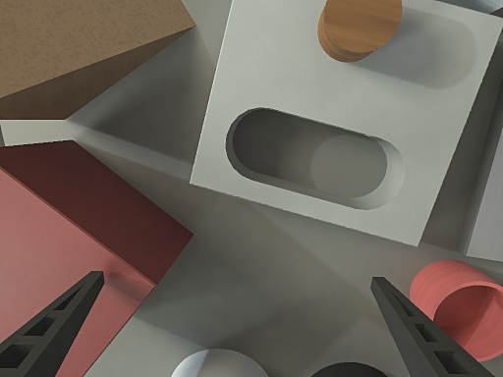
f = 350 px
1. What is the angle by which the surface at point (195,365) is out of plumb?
3°
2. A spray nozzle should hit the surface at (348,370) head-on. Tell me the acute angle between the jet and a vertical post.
90°
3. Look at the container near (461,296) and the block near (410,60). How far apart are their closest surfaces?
2.3 cm
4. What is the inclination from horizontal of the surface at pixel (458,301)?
0°
